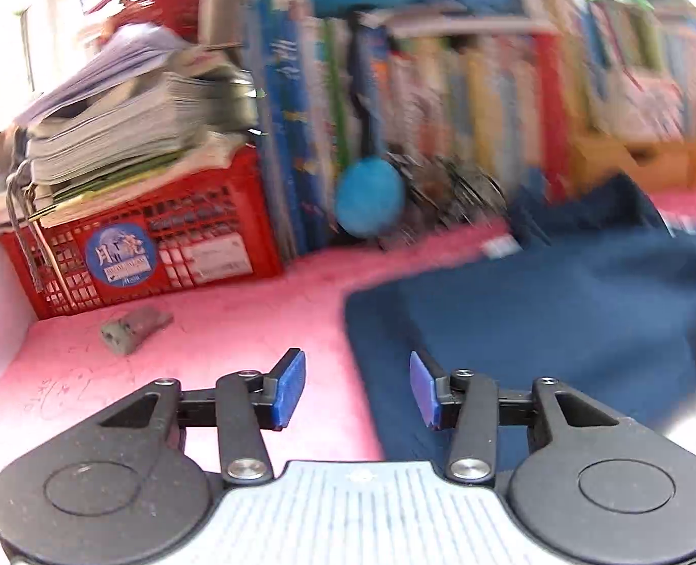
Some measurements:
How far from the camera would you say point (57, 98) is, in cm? 26.4 centimetres
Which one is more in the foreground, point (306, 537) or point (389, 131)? point (306, 537)
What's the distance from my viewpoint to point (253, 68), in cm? 30.9 centimetres
